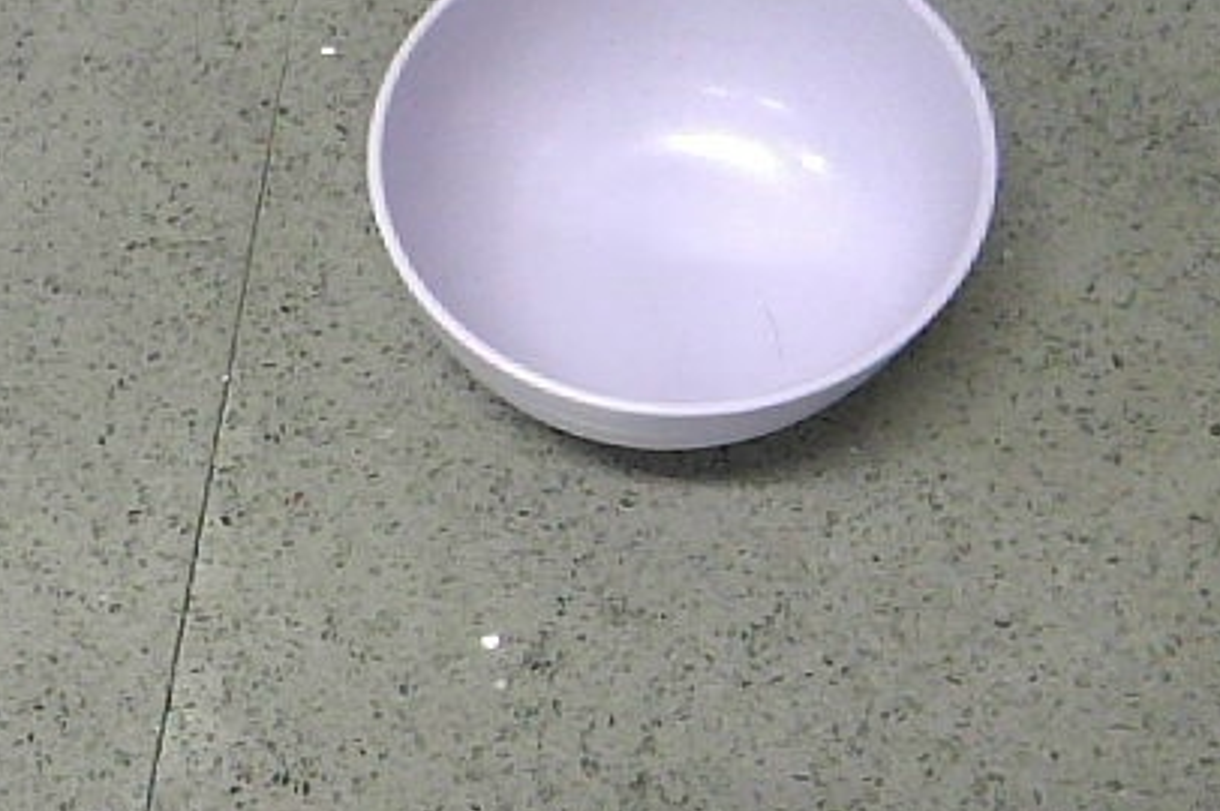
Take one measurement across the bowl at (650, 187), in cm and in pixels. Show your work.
Real size ~ 13.5 cm
Endpoints: (437, 330), (927, 3)
Size in the image = sqrt((927 - 437)**2 + (330 - 3)**2) = 589 px
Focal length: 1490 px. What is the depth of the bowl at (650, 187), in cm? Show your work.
Depth = focal length * real size / size in the image = 1490 * 13.5 / 589 = 34.2 cm
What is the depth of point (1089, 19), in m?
0.41
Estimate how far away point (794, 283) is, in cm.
36.4
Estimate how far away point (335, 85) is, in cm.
41.3
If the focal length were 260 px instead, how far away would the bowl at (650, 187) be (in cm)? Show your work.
Depth = focal length * real size / size in the image = 260 * 13.5 / 589 = 6.0 cm
